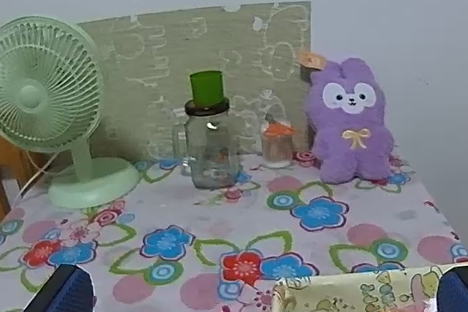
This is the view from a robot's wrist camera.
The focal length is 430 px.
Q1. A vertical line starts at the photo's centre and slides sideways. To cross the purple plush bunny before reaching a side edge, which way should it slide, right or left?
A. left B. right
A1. B.

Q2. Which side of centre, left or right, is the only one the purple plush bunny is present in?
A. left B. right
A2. B.

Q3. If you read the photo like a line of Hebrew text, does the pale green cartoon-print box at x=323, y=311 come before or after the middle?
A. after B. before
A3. B.

